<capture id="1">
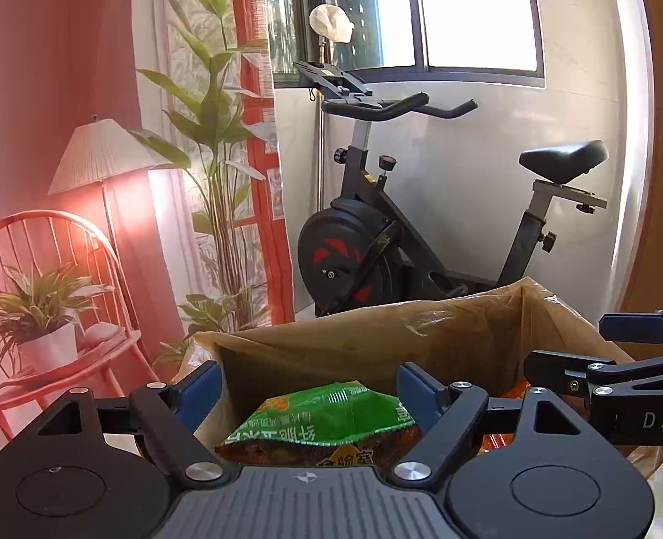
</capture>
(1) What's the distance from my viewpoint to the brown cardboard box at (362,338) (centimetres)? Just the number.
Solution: 26.9
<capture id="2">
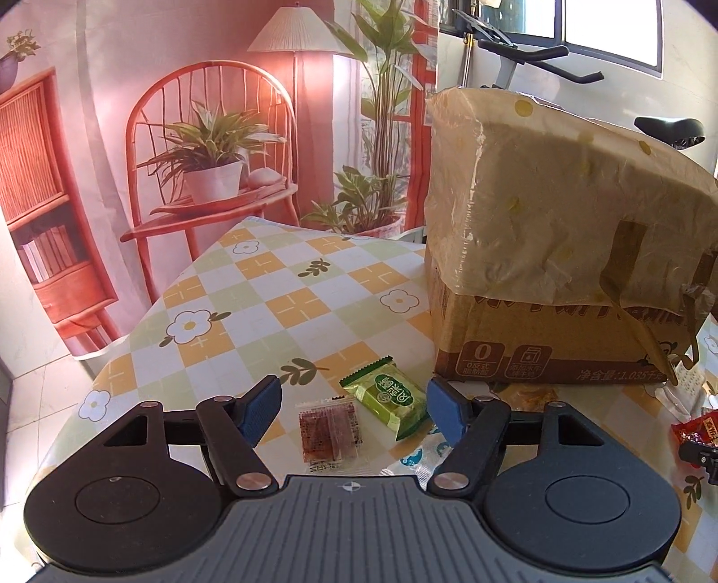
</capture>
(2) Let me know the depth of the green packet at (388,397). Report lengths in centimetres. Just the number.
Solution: 25.3
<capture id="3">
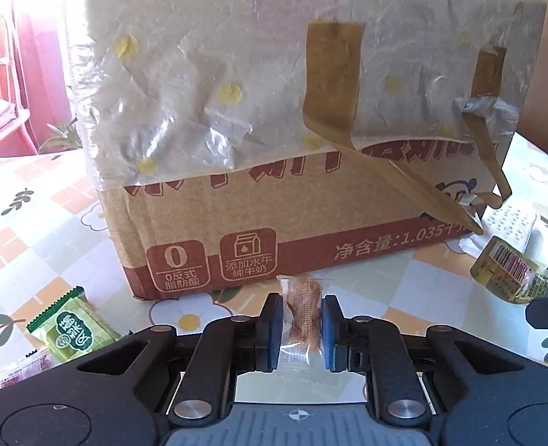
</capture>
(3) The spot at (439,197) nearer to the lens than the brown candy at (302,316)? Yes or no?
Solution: No.
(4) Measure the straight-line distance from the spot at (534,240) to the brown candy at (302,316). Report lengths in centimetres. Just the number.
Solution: 28.1
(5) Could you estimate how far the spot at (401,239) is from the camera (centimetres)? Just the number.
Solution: 26.2
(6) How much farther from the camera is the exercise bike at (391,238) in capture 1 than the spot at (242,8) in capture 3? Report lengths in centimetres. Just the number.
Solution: 95.2
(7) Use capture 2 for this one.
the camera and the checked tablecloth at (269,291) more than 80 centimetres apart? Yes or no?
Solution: No.
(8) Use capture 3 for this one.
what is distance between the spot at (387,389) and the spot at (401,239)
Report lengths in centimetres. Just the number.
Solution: 20.9
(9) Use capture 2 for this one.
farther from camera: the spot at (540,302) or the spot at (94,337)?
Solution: spot at (94,337)
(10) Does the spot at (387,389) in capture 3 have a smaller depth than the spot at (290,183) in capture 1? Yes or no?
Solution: Yes.
